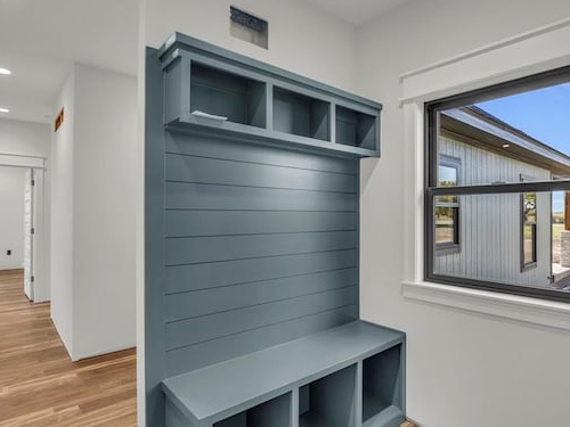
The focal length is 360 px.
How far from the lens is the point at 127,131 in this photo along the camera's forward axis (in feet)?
12.7

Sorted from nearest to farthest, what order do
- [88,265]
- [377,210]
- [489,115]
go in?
[489,115]
[377,210]
[88,265]

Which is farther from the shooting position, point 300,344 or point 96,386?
point 96,386

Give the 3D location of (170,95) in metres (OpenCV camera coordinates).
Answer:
(-0.54, -0.56, 1.75)

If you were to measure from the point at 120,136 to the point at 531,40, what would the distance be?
141 inches

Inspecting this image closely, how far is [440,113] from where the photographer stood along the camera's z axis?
7.75 feet

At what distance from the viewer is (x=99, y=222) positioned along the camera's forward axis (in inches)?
146

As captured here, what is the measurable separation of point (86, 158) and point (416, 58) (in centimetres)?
312

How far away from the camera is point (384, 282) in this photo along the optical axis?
8.34ft

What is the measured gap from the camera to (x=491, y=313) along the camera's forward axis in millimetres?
1988

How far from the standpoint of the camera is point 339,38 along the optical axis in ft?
8.59

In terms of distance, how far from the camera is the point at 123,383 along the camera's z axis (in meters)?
3.11

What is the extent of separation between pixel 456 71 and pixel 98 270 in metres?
3.58

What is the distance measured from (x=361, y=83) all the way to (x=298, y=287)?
1.57m

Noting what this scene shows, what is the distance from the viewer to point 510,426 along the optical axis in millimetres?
1939

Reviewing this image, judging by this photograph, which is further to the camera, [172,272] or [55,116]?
[55,116]

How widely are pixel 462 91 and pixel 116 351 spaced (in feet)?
12.8

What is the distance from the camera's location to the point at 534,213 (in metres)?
1.99

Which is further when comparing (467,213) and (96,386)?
(96,386)

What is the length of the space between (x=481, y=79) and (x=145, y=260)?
6.71 feet

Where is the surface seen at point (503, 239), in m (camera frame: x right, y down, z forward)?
(1.30, 0.16, 2.10)

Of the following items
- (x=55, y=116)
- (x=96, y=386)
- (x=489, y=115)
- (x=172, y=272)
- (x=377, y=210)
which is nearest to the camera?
(x=172, y=272)

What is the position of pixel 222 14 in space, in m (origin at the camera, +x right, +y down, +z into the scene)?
(-0.34, -1.11, 2.03)
